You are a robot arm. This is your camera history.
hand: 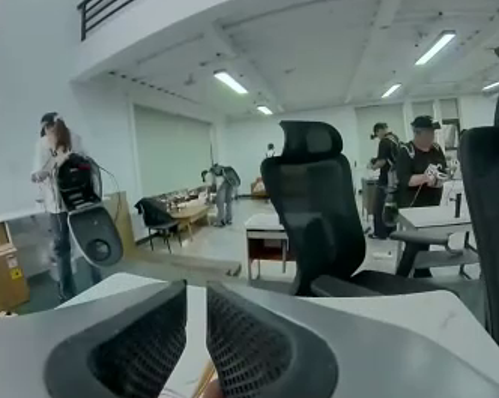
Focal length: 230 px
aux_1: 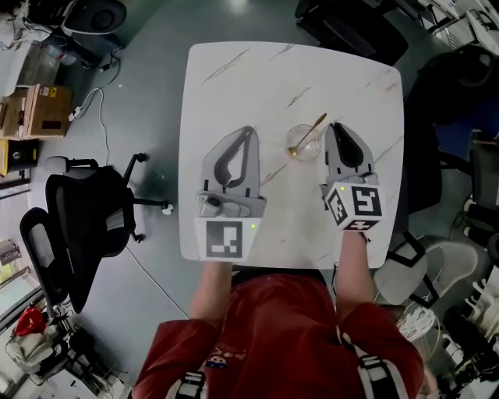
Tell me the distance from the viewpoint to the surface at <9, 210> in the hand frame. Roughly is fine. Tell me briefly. 1.5 metres, roughly.
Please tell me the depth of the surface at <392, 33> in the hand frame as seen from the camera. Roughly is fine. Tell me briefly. Around 2.5 metres.
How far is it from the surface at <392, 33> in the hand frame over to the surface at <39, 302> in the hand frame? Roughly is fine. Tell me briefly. approx 5.0 metres
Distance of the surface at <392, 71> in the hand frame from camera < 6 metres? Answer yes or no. Yes
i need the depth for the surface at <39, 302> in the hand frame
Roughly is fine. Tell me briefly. Roughly 1.3 metres.
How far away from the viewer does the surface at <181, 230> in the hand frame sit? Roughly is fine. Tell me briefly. Somewhere near 3.8 metres.
